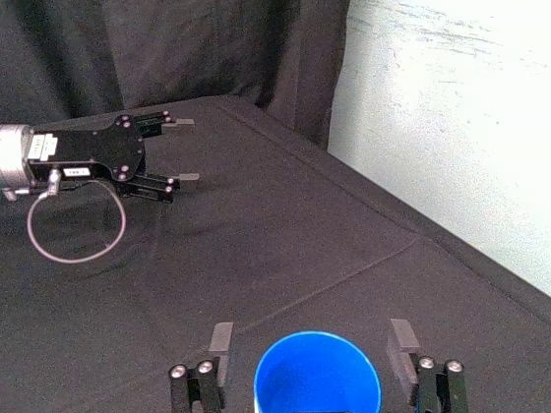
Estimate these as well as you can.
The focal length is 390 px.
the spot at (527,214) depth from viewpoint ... 63.2 centimetres
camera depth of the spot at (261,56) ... 82.8 centimetres
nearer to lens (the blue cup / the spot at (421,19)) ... The blue cup
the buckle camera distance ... Not in frame
